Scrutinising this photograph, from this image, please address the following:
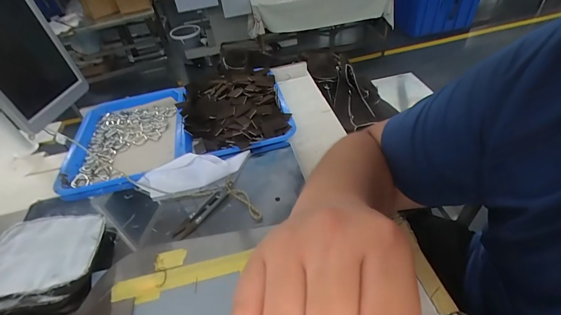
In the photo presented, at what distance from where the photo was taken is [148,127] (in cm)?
63.9

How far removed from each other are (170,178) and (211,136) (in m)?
0.130

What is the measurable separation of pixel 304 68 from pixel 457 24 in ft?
7.599

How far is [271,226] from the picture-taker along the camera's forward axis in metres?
0.416

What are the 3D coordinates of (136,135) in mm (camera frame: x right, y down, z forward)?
(-304, -46, 623)

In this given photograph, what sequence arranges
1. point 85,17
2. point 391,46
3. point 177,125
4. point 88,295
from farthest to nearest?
point 391,46
point 85,17
point 177,125
point 88,295

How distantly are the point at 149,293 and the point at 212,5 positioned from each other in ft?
7.467

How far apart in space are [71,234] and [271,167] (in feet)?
1.002

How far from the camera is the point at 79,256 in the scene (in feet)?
1.265

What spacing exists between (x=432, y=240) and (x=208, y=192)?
14.93 inches

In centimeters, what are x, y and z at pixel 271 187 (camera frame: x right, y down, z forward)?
(-1.5, 4.9, 46.9)

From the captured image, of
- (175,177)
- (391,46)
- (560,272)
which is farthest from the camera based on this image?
(391,46)

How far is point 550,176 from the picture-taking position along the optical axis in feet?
0.706

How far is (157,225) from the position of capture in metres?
0.435

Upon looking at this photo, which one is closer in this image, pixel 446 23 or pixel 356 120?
pixel 356 120

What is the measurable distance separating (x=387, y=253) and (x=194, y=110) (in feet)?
1.797

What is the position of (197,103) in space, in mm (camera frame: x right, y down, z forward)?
(-177, -114, 625)

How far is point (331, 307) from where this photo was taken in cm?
11.3

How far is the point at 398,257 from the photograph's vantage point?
0.408 feet

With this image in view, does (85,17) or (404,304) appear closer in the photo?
(404,304)

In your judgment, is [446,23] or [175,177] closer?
[175,177]

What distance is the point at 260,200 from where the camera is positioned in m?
0.447

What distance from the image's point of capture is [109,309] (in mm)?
355
